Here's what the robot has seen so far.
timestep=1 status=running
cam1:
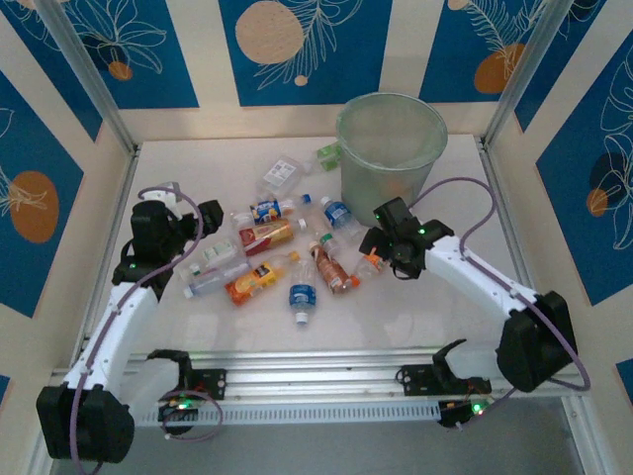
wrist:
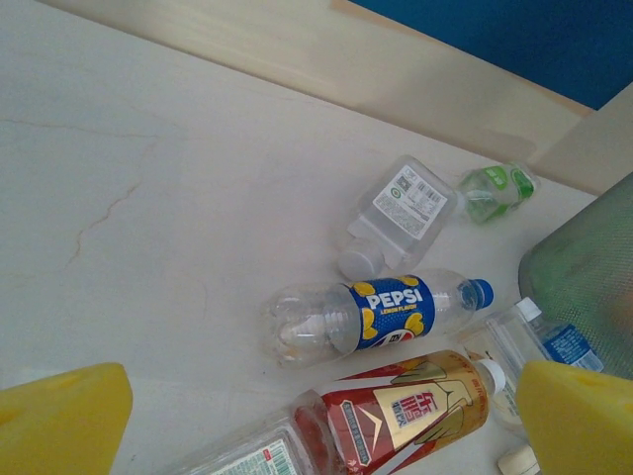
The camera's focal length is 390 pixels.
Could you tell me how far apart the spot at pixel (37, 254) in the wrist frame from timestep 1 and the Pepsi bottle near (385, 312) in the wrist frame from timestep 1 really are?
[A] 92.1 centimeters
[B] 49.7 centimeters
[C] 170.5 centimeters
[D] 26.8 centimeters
[D] 26.8 centimeters
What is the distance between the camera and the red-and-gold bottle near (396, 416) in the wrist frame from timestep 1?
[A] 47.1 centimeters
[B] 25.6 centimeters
[B] 25.6 centimeters
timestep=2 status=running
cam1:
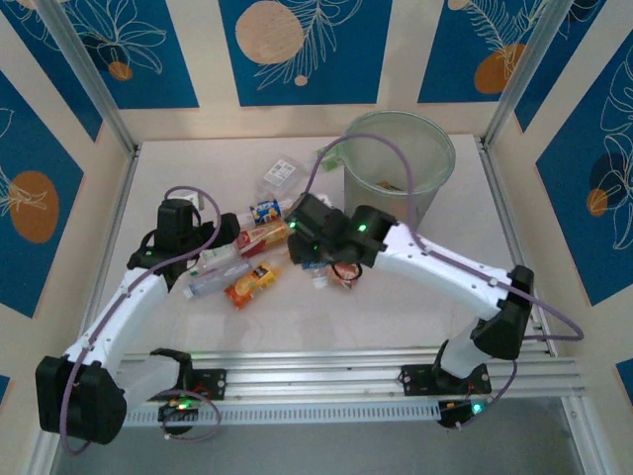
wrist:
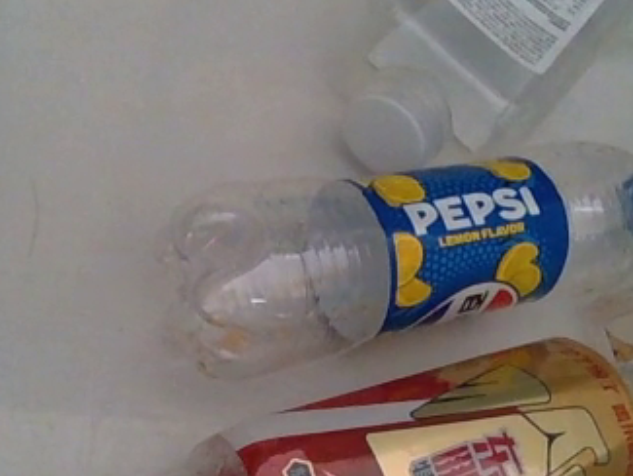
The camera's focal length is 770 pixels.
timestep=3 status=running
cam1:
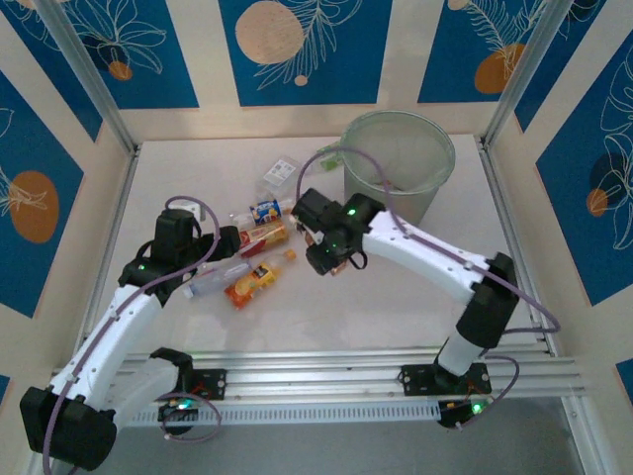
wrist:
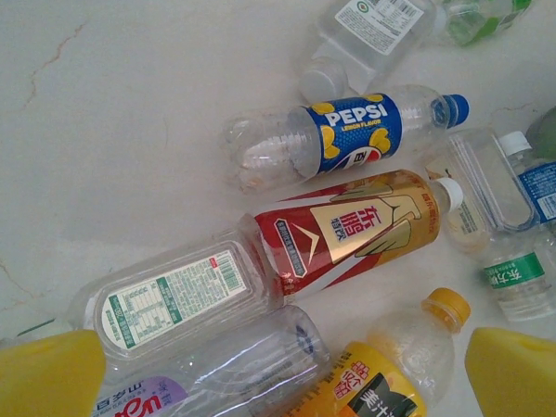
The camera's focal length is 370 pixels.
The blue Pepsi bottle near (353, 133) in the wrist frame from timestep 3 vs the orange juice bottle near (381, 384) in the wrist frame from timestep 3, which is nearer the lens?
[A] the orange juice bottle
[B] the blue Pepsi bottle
[A] the orange juice bottle
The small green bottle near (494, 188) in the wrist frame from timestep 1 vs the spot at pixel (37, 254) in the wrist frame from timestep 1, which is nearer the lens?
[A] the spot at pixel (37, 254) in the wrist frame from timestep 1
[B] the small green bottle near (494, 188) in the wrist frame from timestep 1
[A] the spot at pixel (37, 254) in the wrist frame from timestep 1
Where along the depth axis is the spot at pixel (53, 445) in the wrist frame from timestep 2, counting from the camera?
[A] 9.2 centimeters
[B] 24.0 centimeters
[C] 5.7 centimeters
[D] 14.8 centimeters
[B] 24.0 centimeters
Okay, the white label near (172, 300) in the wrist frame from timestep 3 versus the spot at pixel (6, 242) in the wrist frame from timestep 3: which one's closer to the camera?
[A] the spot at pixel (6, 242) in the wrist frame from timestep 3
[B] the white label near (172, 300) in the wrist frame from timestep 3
[B] the white label near (172, 300) in the wrist frame from timestep 3
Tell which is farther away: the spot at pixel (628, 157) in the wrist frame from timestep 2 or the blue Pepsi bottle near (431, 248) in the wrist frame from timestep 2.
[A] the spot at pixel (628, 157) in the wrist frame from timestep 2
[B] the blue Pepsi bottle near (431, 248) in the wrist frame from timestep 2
[A] the spot at pixel (628, 157) in the wrist frame from timestep 2
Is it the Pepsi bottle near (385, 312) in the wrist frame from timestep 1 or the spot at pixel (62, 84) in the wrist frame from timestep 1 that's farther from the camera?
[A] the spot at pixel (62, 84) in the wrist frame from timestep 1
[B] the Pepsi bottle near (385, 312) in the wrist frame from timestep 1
[A] the spot at pixel (62, 84) in the wrist frame from timestep 1
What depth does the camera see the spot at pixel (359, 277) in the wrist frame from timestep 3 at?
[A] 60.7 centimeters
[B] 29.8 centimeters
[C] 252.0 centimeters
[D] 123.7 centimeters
[B] 29.8 centimeters
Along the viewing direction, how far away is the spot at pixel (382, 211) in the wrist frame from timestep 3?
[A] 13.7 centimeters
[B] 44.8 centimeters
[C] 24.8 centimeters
[C] 24.8 centimeters
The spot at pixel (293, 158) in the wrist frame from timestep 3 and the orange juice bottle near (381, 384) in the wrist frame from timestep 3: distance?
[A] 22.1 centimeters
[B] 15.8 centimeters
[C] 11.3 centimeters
[B] 15.8 centimeters
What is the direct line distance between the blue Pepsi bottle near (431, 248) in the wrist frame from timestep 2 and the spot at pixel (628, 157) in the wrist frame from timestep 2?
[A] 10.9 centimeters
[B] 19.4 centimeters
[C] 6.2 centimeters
[A] 10.9 centimeters
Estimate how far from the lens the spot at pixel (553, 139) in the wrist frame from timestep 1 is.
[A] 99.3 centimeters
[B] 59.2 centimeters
[B] 59.2 centimeters
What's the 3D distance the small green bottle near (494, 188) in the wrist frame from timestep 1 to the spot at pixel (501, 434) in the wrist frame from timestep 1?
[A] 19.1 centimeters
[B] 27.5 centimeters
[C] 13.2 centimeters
[B] 27.5 centimeters
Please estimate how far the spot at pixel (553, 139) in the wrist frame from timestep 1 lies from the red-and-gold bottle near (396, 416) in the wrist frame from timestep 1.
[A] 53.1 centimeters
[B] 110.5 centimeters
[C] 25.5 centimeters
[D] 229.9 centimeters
[A] 53.1 centimeters
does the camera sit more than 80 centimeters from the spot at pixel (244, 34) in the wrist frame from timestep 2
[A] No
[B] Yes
[A] No
